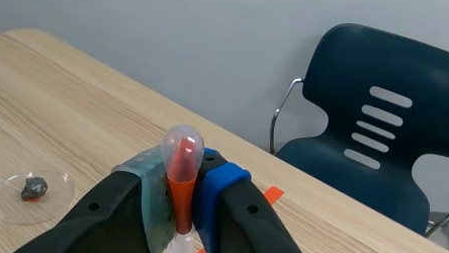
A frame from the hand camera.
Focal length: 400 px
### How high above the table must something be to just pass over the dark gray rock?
2.0 centimetres.

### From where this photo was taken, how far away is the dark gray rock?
45.8 centimetres.

